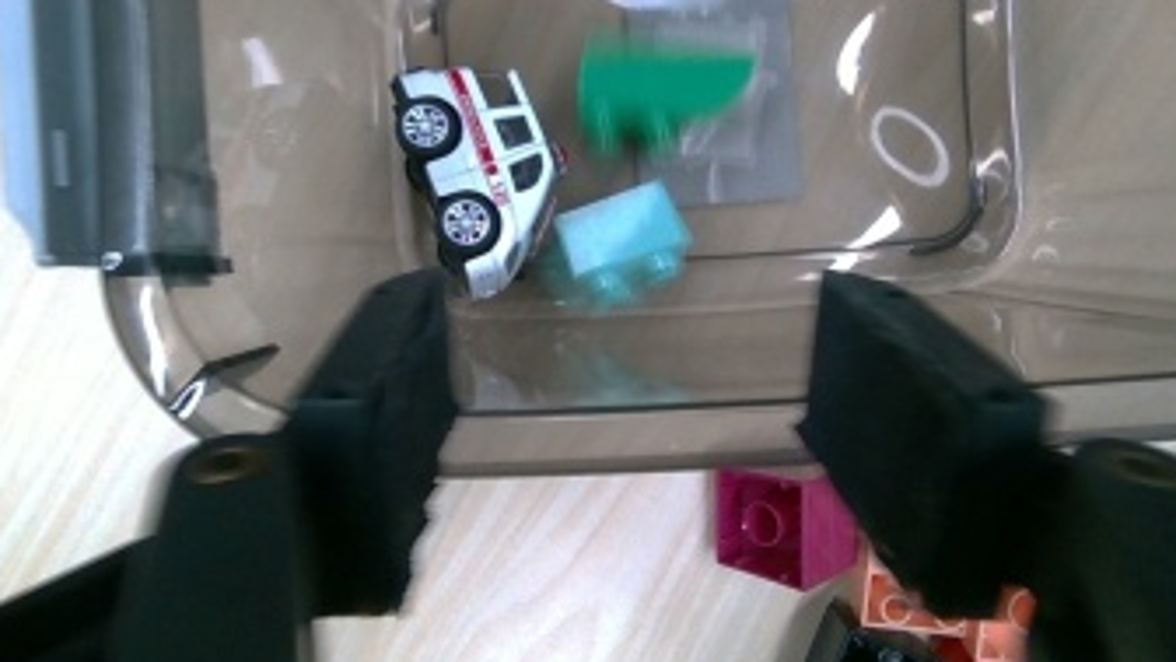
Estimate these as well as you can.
On a slide of this picture viewed from its printed side, which way from the green block at (x=663, y=89) is the white toy car, right or left? left
If you crop this photo a little at a time from the top edge, which of the green block at (x=663, y=89) or the pale blue block at (x=621, y=243) gets cut off first? the green block
If the picture were rotated 270 degrees clockwise, would the green block at (x=663, y=89) appear below or above the white toy car? above
